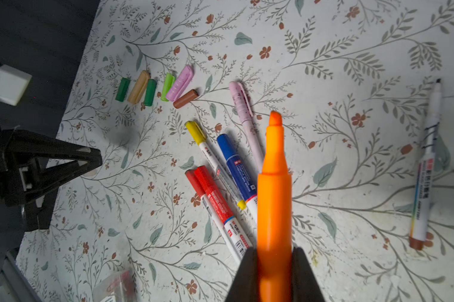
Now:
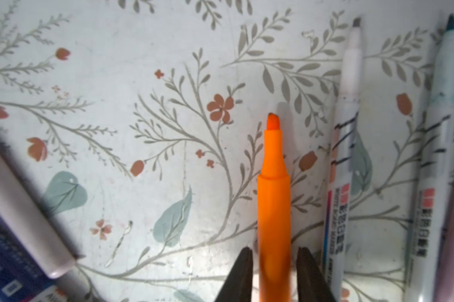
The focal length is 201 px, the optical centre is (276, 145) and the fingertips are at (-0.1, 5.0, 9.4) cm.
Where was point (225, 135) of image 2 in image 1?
[359, 132]
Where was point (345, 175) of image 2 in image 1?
[430, 154]
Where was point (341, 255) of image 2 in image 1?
[427, 200]
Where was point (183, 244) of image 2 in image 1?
[327, 186]
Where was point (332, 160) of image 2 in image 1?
[422, 147]
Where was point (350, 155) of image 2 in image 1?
[433, 143]
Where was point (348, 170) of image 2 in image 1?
[432, 151]
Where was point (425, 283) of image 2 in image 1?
out of view
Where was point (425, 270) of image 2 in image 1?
out of view
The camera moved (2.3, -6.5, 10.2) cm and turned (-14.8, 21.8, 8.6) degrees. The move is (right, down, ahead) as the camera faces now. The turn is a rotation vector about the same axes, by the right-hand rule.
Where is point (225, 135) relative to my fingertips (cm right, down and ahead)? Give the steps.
Same point in image 1: (359, 132)
Lens distortion: small
With the camera's turn undone = (359, 132) rotated by (14.8, -21.8, -8.6) degrees = (274, 74)
Shift in y = 74 - 135 = -61 px
Pixels from centre = 74 - 145 = -71 px
Depth = (focal length * move down - pixels from centre * move ahead) / shift = (201 * (-6.5) - (-71) * 10.2) / (-61) = (-1306.5 - (-724.2)) / (-61) = -582.3 / (-61) = 9.5 cm
Right of the camera = (x - centre x) * depth / focal length = (225 - 276) * 9.5 / 201 = -2.4 cm
Down from the camera = (y - centre y) * depth / focal length = (135 - 145) * 9.5 / 201 = -0.5 cm
From the fingertips = (right, down, depth) - fingertips = (-2.4, -0.5, 9.5) - (-0.1, 5.0, 9.4) = (-2.3, -5.5, 0.1) cm
Between the fingers? no
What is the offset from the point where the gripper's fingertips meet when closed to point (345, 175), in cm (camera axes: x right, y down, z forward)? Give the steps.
Same point in image 1: (430, 154)
Lens distortion: small
With the camera's turn undone = (430, 154) rotated by (14.8, -21.8, -8.6) degrees = (331, 89)
Shift in y = 89 - 175 = -86 px
Pixels from centre = 89 - 145 = -56 px
Depth = (focal length * move down - pixels from centre * move ahead) / shift = (201 * (-6.5) - (-56) * 10.2) / (-86) = (-1306.5 - (-571.2)) / (-86) = -735.3 / (-86) = 8.5 cm
Right of the camera = (x - centre x) * depth / focal length = (345 - 276) * 8.5 / 201 = 2.9 cm
Down from the camera = (y - centre y) * depth / focal length = (175 - 145) * 8.5 / 201 = 1.3 cm
From the fingertips = (right, down, depth) - fingertips = (2.9, 1.3, 8.5) - (-0.1, 5.0, 9.4) = (3.0, -3.7, -0.9) cm
Between the fingers? no
